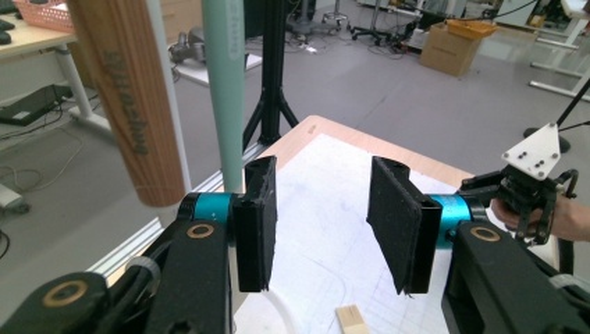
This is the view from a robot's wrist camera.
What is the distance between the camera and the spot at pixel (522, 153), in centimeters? About 38.3 centimeters from the camera.
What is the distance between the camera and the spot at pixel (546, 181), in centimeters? About 37.7 centimeters from the camera.
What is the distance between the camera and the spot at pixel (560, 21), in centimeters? About 396.3 centimeters from the camera.
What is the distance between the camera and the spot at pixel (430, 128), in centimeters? About 205.3 centimeters from the camera.
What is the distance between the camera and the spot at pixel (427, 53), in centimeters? About 290.8 centimeters from the camera.
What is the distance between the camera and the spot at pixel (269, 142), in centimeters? About 168.9 centimeters from the camera.
